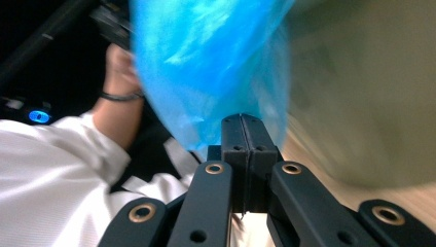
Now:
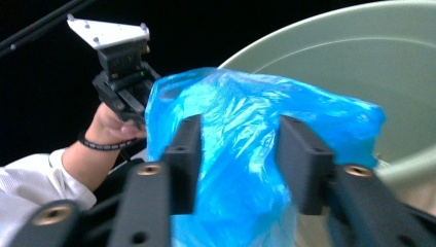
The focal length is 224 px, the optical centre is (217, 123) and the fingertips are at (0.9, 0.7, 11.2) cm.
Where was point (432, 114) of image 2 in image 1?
out of view
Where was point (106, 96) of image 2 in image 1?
[110, 28]
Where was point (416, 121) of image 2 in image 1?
out of view
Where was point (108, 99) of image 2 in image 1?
[112, 31]
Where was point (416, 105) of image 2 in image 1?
out of view
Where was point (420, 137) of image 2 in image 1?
out of view
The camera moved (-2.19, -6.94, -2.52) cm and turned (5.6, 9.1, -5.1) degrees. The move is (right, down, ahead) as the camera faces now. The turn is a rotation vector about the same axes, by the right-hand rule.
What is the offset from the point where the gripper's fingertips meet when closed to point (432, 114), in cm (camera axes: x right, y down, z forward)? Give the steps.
In image 1: out of view, so can't triangulate
Depth ≈ 18.4 cm
Right of the camera = (x − centre x) × depth ÷ focal length = (432 − 217) × 18.4 ÷ 224 = 17.7 cm
Down from the camera = (y − centre y) × depth ÷ focal length = (114 − 123) × 18.4 ÷ 224 = -0.7 cm
From the fingertips = (right, down, depth) − fingertips = (17.7, -0.7, 18.4) − (0.9, 0.7, 11.2) = (16.8, -1.4, 7.2) cm
If I closed now, would that point be between the fingertips? no
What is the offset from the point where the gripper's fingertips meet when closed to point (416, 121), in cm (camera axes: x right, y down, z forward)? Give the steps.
In image 1: out of view, so can't triangulate
Depth ≈ 20.1 cm
Right of the camera ≈ 18.1 cm
Down from the camera ≈ -0.1 cm
From the fingertips = (right, down, depth) − fingertips = (18.1, -0.1, 20.1) − (0.9, 0.7, 11.2) = (17.2, -0.8, 8.9) cm
If I closed now, would that point be between the fingertips? no
